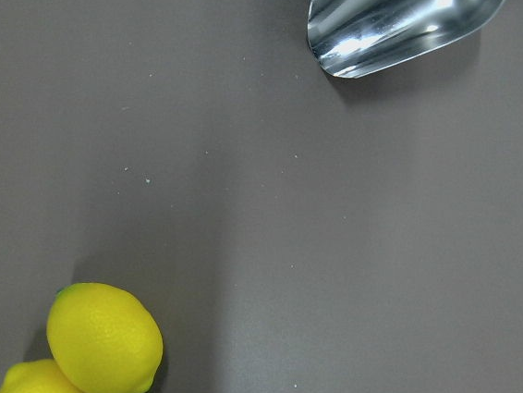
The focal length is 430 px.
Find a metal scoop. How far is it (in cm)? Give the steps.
Pixel: (371, 21)
Opposite edges: (308, 25), (482, 25)
Size in pixels = 482 − 308 = 174 px
True size ≈ 12.2 cm
Depth = focal length × true size / size in pixels = 430 × 12.2 / 174 = 30.1 cm
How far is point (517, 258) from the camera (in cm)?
33.1
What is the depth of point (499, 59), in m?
0.331
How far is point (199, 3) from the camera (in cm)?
33.4
